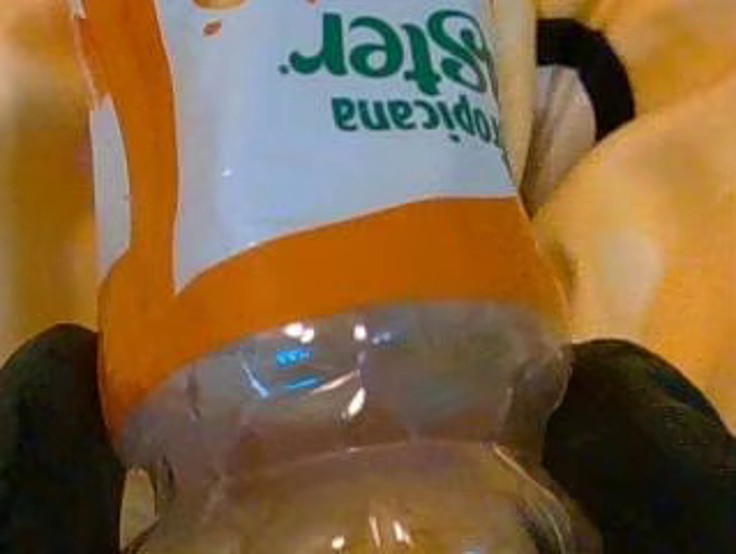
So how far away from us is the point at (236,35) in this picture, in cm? around 8.5 centimetres
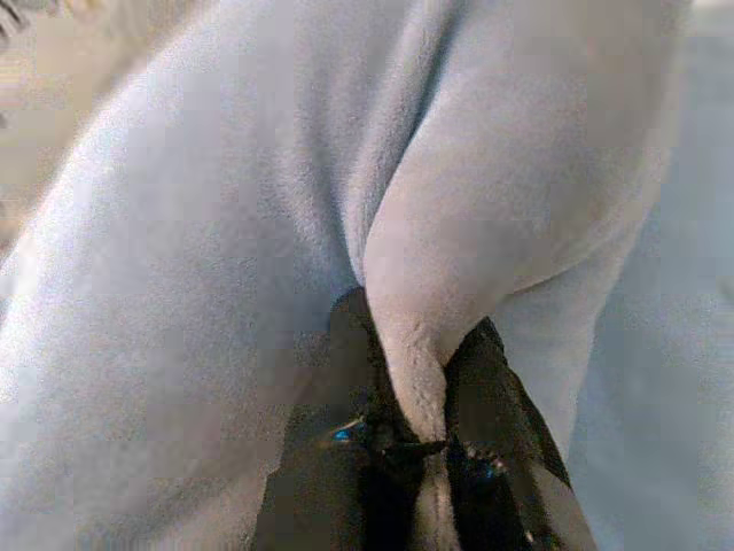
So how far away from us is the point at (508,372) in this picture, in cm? around 6.7 centimetres
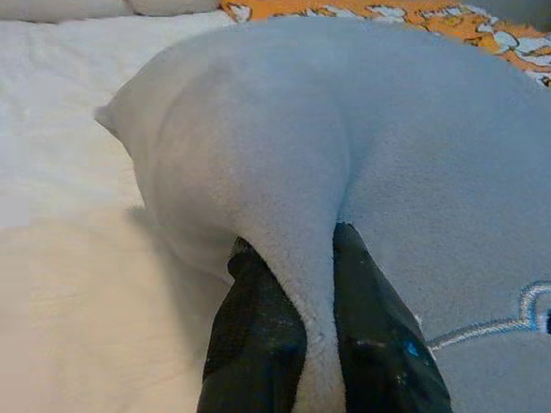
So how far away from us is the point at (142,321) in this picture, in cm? around 31.4 centimetres
